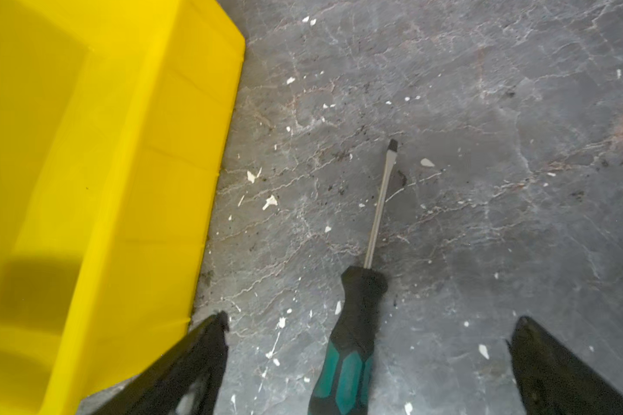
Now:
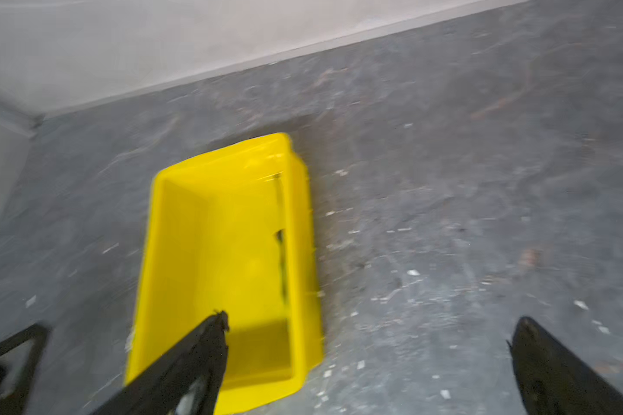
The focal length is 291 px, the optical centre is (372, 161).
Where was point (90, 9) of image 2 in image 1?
out of view
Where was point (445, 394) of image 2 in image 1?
[485, 349]
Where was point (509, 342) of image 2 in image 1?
[594, 264]
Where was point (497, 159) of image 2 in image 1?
out of view
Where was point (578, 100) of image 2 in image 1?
out of view
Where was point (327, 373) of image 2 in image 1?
[284, 320]
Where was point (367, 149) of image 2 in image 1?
out of view
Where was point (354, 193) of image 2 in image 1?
[331, 49]
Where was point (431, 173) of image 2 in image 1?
[457, 13]
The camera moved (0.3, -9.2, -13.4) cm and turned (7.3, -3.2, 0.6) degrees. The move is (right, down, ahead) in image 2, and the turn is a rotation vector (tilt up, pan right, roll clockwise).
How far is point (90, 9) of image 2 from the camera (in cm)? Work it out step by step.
Same point in image 1: out of view, so can't triangulate
Depth ≈ 42.9 cm
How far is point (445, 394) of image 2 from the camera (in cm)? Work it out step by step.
Same point in image 1: (485, 349)
Lens distortion: small, but non-square pixels can throw off triangulation
Depth ≈ 28.0 cm
